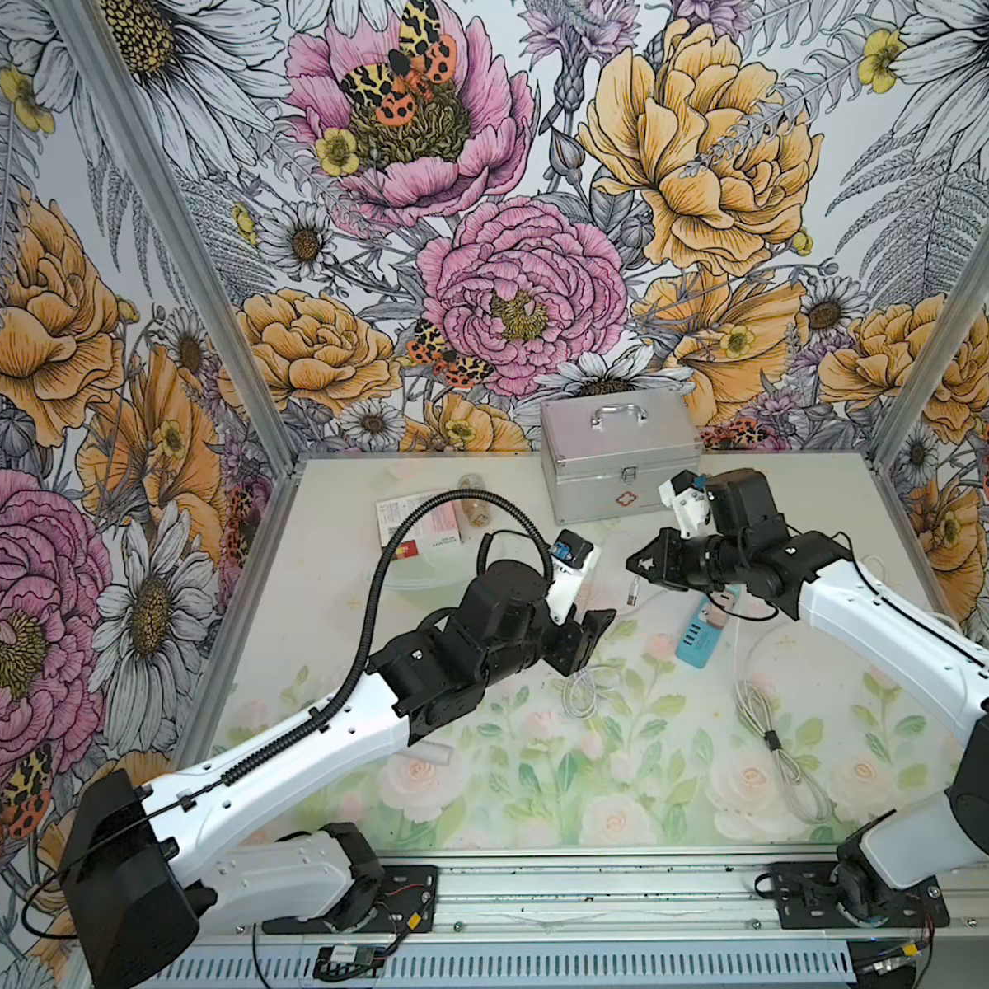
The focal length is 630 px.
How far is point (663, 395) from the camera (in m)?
1.15
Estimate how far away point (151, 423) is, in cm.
86.3
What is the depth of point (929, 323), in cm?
105.7
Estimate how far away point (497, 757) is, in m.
0.87
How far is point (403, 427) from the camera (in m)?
1.22
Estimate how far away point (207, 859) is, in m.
0.42
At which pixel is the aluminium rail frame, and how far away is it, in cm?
(563, 925), 74.3 cm
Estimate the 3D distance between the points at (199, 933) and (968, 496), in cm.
113.9
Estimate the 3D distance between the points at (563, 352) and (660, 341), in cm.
16.9
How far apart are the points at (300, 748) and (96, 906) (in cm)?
15.8
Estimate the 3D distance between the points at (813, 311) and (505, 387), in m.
0.54
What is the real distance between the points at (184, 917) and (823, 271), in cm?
108.9
